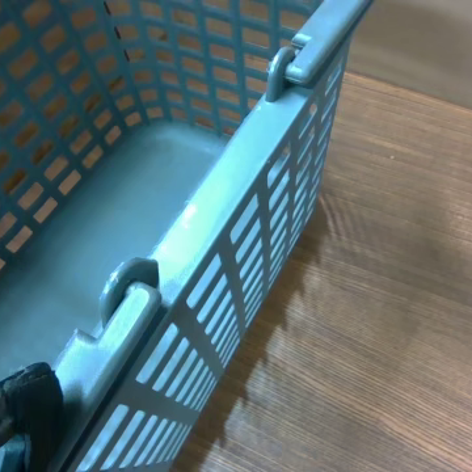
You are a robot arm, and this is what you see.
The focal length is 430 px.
The alignment correction needed for the basket at 26,93 in the gripper's frame is 21.7 centimetres left and 2.4 centimetres up.
Measured along the approach axis, the fingertips are short of the basket at 26,93 by 30.3 centimetres.
